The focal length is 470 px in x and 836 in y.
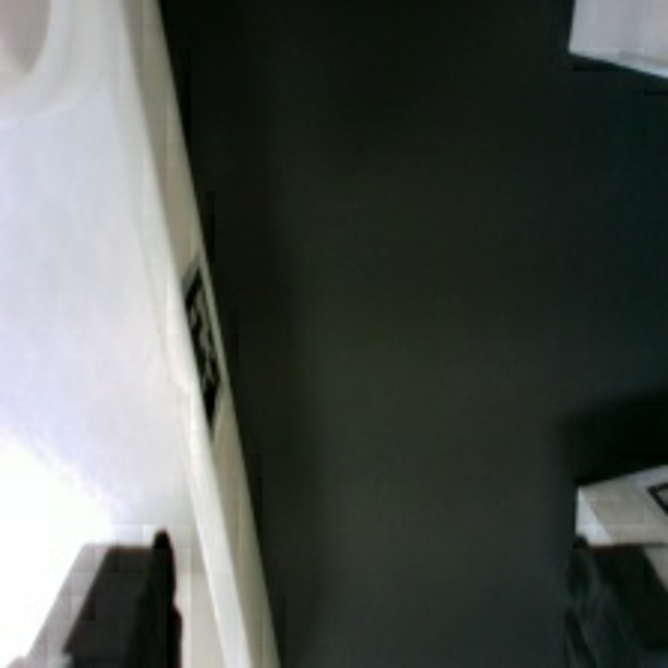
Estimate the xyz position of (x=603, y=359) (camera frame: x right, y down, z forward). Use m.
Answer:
(0.089, 0.006, 0.158)

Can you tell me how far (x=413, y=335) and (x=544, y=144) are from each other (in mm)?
51

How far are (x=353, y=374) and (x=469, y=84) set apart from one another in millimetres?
59

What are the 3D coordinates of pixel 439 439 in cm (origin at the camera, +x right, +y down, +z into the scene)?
(3.4, 2.1, 15.7)

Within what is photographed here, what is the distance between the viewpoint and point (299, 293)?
0.462 ft

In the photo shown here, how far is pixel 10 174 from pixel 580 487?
0.605 ft

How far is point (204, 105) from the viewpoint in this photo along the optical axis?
0.425ft

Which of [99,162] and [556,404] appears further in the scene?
[556,404]

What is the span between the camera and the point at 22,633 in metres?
0.15

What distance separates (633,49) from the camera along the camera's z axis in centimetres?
14.1

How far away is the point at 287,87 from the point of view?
13.1 centimetres

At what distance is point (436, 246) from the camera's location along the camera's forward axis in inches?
5.69

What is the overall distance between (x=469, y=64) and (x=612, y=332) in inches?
2.81

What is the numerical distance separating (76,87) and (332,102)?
67 mm

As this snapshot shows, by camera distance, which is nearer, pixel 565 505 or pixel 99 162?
pixel 99 162

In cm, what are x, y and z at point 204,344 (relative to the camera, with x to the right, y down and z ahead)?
(-3.6, 0.2, 12.6)

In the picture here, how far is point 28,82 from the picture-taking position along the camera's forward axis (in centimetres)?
11.9

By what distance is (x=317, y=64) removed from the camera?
0.430 feet

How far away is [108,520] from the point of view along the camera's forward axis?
14.4 centimetres

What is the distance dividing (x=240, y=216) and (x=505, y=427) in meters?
0.10

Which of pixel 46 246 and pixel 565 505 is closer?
pixel 46 246
